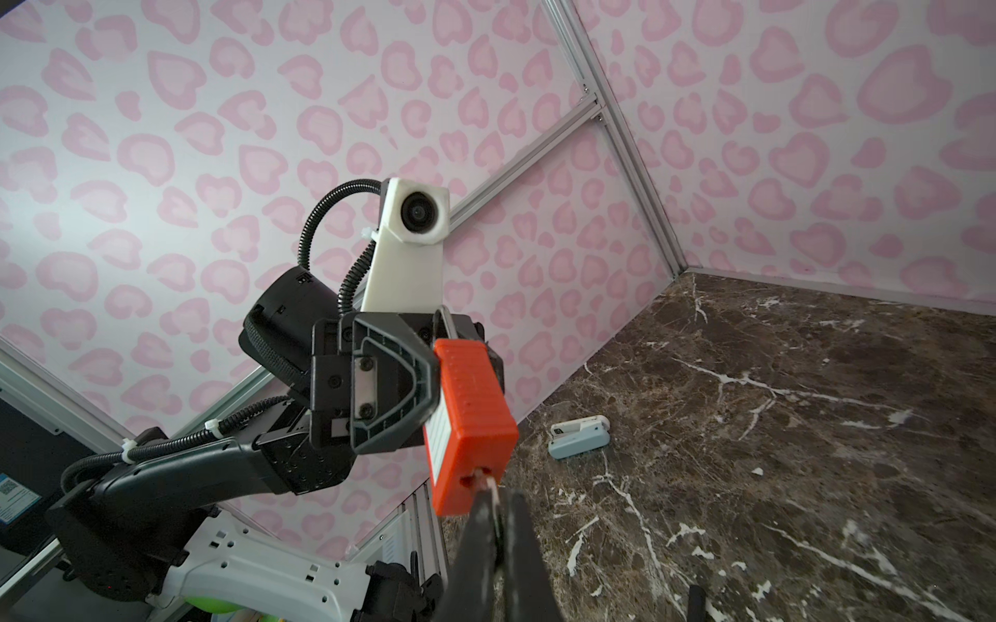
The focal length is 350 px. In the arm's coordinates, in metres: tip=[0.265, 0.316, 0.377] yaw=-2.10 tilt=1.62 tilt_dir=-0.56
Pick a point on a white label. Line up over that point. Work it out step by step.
White label: at (437, 426)
Where the gripper would land: below the image
Gap right in the image ≈ -0.016 m
Gap up in the image ≈ 0.033 m
Image right, in the arm's axes = (cos(yaw), sin(yaw)) = (cos(-2.10), sin(-2.10)) = (-0.505, -0.863)
Image up, in the arm's axes = (-sin(yaw), cos(yaw)) = (0.863, -0.505)
Move = gap right · image right + gap up · image up = -0.016 · (-0.505, -0.863) + 0.033 · (0.863, -0.505) = (0.037, -0.003) m
New position = tip + move = (0.265, 0.316) + (0.037, -0.003) = (0.302, 0.313) m
Distance to move = √(0.037² + (-0.003)²) = 0.037 m
Lined up before moving (within 0.02 m)? 0.037 ≥ 0.02, so no
